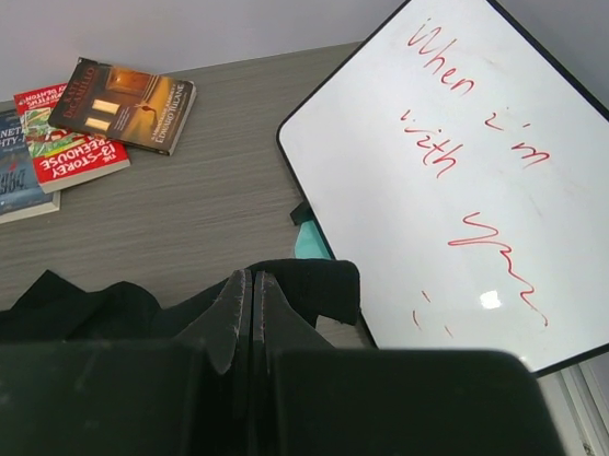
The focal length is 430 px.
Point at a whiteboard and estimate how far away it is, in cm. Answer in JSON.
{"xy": [449, 155], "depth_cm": 44.1}
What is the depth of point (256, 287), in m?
0.13
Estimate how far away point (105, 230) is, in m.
0.61
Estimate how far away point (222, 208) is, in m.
0.60
